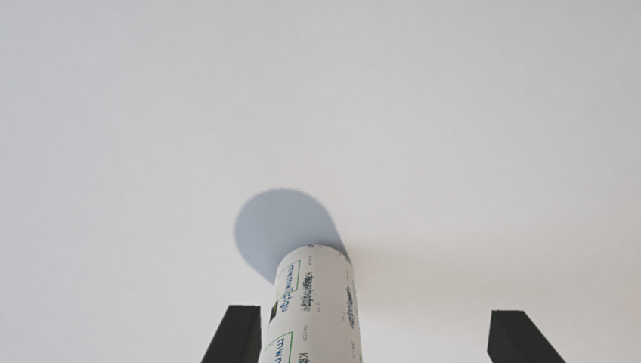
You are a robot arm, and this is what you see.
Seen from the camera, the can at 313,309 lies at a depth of 0.238 m.
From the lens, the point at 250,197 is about 0.297 m away.
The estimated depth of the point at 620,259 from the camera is 0.310 m.
